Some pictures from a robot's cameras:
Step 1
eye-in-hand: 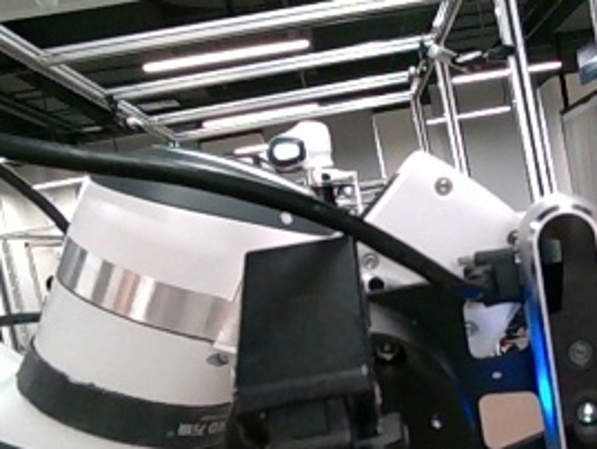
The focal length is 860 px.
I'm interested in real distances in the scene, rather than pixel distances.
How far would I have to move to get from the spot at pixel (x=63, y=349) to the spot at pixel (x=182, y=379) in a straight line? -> 4.4 cm
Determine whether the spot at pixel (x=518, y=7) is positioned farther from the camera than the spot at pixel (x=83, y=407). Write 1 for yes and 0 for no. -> 1
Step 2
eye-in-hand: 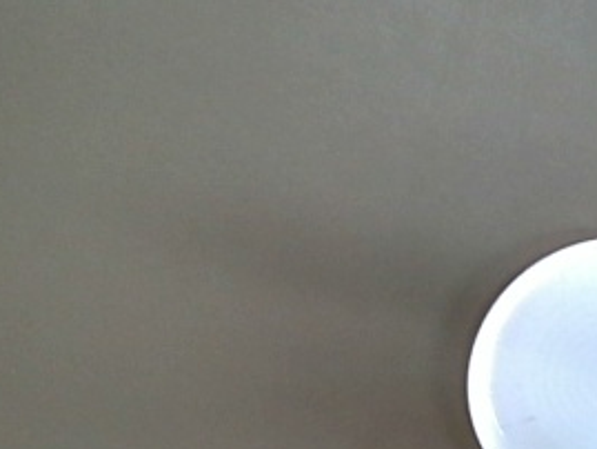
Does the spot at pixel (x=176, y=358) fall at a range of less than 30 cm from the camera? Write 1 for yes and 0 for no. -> 0
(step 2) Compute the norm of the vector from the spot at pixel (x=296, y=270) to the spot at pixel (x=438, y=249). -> 9.0 cm
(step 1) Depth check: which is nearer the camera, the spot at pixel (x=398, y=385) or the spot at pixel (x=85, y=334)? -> the spot at pixel (x=398, y=385)
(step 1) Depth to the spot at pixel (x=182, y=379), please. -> 30.0 cm
